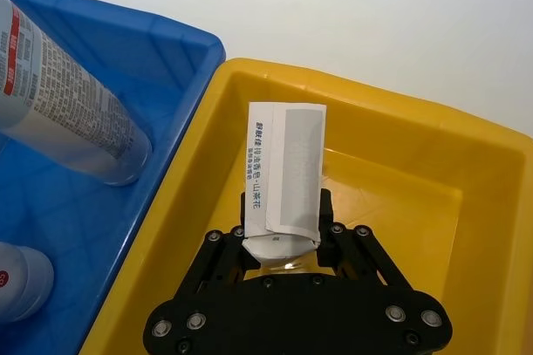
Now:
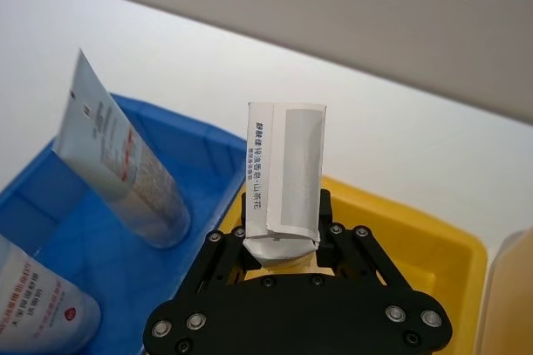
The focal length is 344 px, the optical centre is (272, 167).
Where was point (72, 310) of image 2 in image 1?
[2, 273]
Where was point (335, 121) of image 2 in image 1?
[327, 6]
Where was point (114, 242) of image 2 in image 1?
[60, 184]
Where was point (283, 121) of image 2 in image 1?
moved
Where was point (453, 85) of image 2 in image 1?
out of view
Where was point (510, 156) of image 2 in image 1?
out of view
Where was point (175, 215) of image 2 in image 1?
[124, 142]
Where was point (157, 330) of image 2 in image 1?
on the gripper
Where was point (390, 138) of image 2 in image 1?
[399, 22]
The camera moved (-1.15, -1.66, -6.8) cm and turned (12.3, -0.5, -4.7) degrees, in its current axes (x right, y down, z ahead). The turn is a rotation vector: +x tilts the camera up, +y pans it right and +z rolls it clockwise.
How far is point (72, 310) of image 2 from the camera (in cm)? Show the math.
In image 1: (2, 273)
Lens distortion: small
Corrected for the turn = (2, 273) rotated by (-12.3, 0.5, 4.7) degrees = (-28, 334)
Shift in x = -28 - 72 = -100 px
Pixels from centre = -28 - 272 = -300 px
Depth = (focal length * move right - pixels from centre * move ahead) / shift = (344 * (-1.15) - (-300) * (-6.8)) / (-100) = (-395.6 - 2040) / (-100) = -2435.6 / (-100) = 24.4 cm
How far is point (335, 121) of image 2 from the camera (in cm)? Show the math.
In image 1: (327, 6)
Lens distortion: small
Corrected for the turn = (327, 6) rotated by (-12.3, 0.5, 4.7) degrees = (335, 93)
Shift in y = 93 - 121 = -28 px
Pixels from centre = 93 - 167 = -74 px
Depth = (focal length * move down - pixels from centre * move ahead) / shift = (344 * (-1.66) - (-74) * (-6.8)) / (-28) = (-571.04 - 503.2) / (-28) = -1074.24 / (-28) = 38.4 cm
